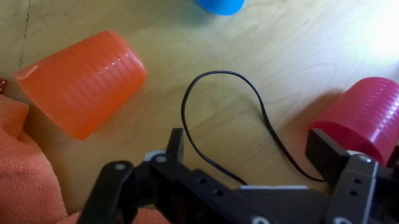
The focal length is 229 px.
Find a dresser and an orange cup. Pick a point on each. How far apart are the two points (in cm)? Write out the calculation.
Dresser: pixel (220, 105), depth ~ 26.2 cm
Orange cup: pixel (82, 86), depth ~ 17.9 cm
Difference across the image ~ 11.5 cm
Depth difference = 26.2 - 17.9 = 8.3 cm
Straight-line distance = sqrt(difference across the image**2 + depth difference**2) = sqrt(11.5**2 + 8.3**2) = 14.2 cm
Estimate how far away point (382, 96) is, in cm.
22.1
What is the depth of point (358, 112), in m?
0.21
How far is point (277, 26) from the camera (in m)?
0.28
